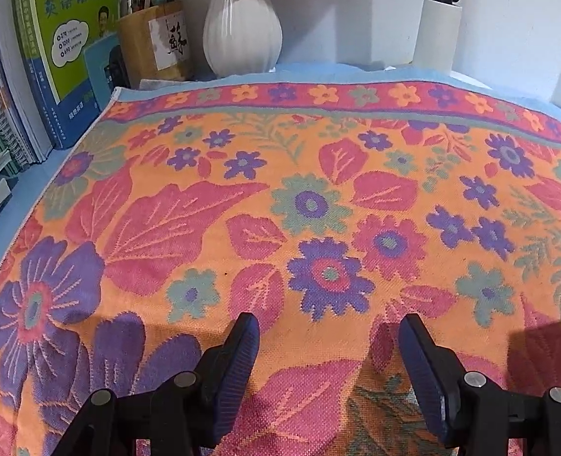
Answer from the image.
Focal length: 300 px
What's nearer the camera in this picture, the spot at pixel (150, 372) or the spot at pixel (513, 170)?
That would be the spot at pixel (150, 372).
Point to the wooden pen cup.
(154, 42)
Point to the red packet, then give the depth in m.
The camera can't see the red packet from here.
Check whether the distance from the camera to the spot at pixel (139, 285) is below 0.2 m.
yes
